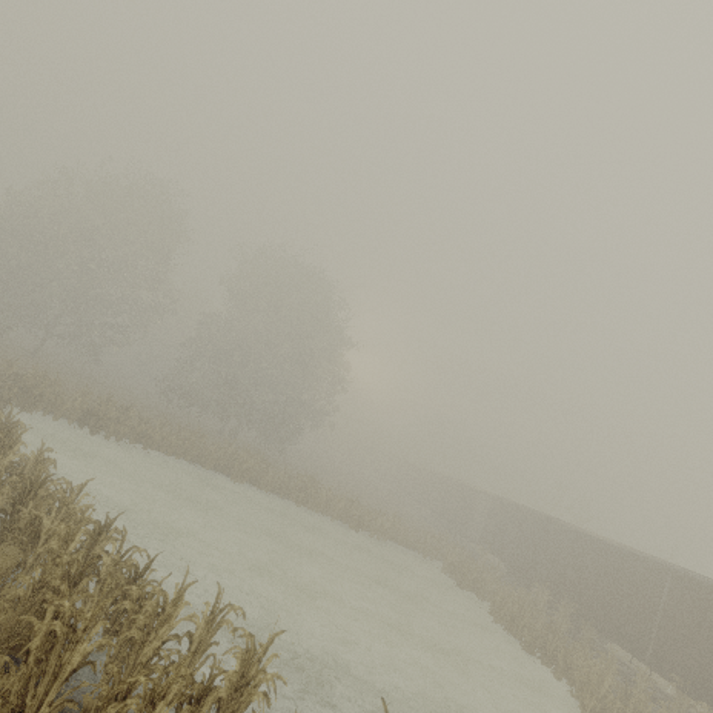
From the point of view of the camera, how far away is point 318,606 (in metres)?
16.7

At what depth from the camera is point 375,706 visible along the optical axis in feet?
38.3

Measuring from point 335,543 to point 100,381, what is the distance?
1109 inches

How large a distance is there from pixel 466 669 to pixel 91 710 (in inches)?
536

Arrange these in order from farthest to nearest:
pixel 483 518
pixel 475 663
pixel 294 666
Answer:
pixel 483 518
pixel 475 663
pixel 294 666

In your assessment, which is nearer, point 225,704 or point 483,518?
point 225,704

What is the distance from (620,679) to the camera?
66.8 feet

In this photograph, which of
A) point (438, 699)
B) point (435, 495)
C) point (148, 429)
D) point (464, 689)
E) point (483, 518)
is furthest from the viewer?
point (435, 495)

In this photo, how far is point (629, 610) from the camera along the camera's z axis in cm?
2095

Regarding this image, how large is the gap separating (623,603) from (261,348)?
101 ft

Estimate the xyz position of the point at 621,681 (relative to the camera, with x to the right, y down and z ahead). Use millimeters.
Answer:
(10501, 12822, 20210)

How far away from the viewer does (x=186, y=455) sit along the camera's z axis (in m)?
29.2

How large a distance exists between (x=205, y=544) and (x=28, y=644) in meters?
11.7

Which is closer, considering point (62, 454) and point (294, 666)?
point (294, 666)

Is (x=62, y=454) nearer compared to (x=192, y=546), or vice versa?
(x=192, y=546)

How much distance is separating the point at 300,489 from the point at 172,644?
21.1 meters

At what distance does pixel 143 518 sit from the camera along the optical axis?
17.2 m

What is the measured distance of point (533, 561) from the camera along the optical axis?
29520mm

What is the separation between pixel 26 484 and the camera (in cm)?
1070

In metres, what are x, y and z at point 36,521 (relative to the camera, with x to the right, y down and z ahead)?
(-6.43, 3.29, 10.15)

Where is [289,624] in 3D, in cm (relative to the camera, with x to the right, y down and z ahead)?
(-184, 735, 1404)
